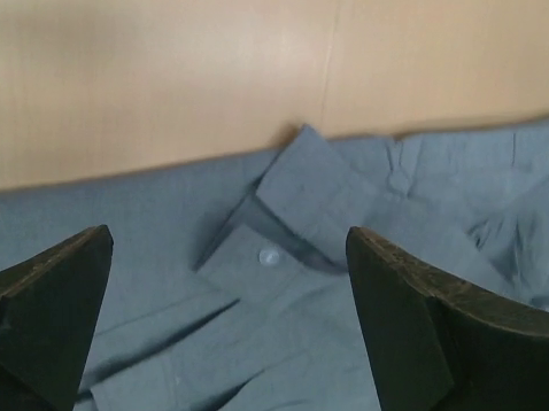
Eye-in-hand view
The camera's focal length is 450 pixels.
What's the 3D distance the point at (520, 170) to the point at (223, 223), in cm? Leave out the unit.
25.1

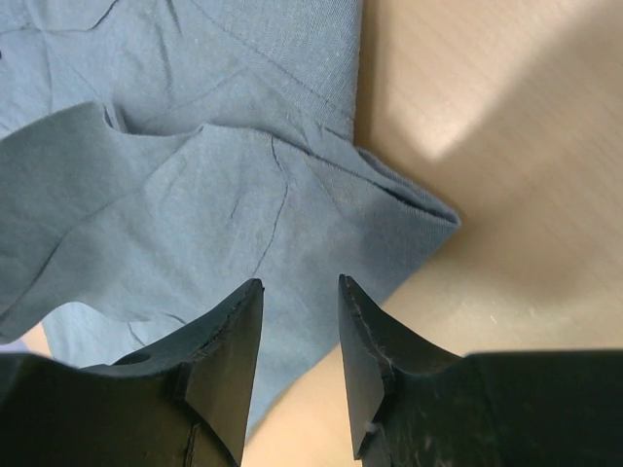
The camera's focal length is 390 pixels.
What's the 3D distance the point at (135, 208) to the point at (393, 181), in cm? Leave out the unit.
14.4

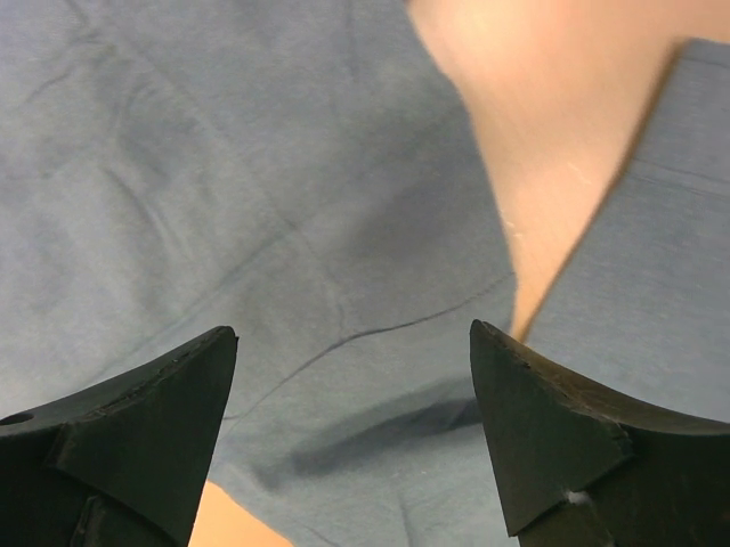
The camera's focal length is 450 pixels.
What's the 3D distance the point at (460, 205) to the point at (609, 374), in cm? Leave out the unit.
10.9

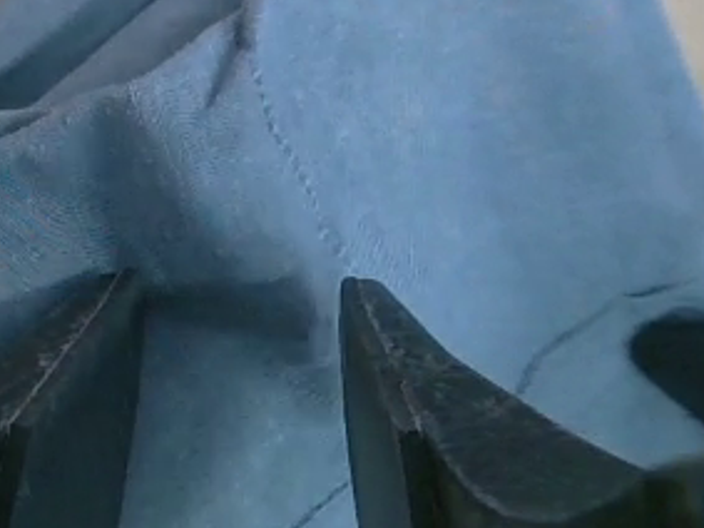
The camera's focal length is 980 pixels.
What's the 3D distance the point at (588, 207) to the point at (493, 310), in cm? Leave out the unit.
3.1

